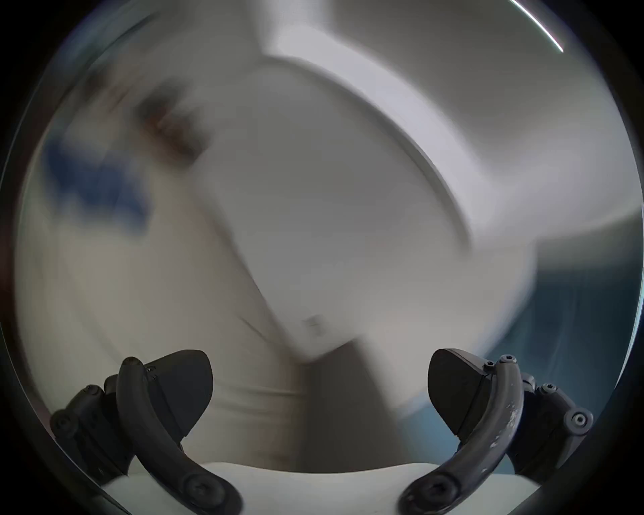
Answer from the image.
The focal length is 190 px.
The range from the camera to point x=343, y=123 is 1.57 meters.
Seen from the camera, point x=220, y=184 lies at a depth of 1.44 meters.
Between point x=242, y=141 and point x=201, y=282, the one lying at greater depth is point x=242, y=141.
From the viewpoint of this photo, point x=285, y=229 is 1.48 meters away.
